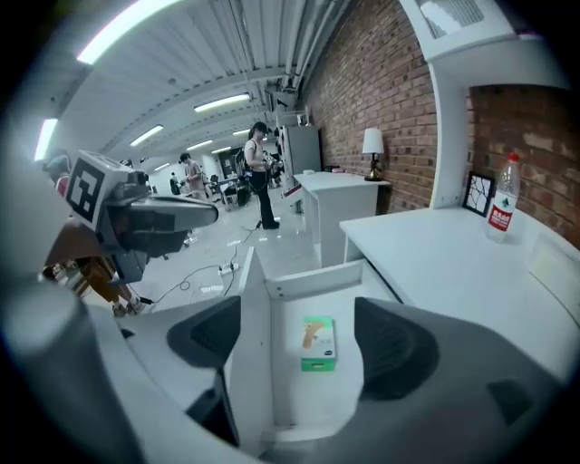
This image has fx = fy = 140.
Question: For the point at (x=341, y=319) and the point at (x=226, y=285), whose distance to the camera is larger?
Answer: the point at (x=226, y=285)

Question: How far is the green box at (x=319, y=343) from me, looking through this camera, in m? Roughly is fine.
Answer: ~0.25 m

Question: Give me the range from the camera to the point at (x=196, y=204). Use m. Roughly is fine.
Answer: ~0.14 m

Question: 2.1 m — is the point at (x=362, y=205) closer than that to the camera?
Answer: yes

Question: Tell me how far it is between the point at (x=169, y=270) and the green box at (x=319, y=343). Use m. Roughly is fine.
Answer: ~2.20 m

Question: Please tell me the depth of the point at (x=282, y=295) as seen from the camera. Use m. Roughly is fine.
Answer: ~0.39 m

Question: camera to the point at (x=169, y=270) distance pls
Use m. Roughly is fine.
Answer: ~1.49 m

